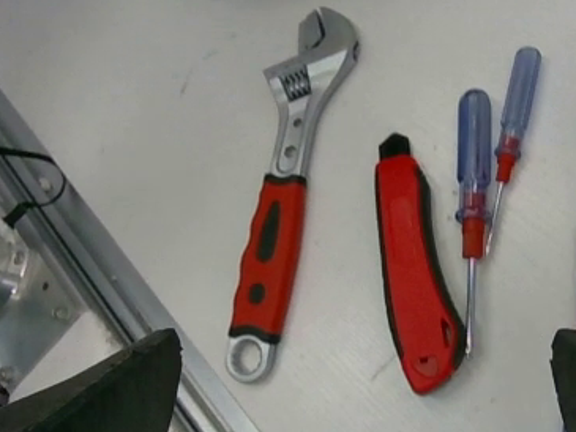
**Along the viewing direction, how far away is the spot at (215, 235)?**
About 17.1 inches.

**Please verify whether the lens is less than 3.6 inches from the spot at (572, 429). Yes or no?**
no

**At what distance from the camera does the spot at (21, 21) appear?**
The depth is 23.7 inches.

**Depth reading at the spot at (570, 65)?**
13.9 inches from the camera.

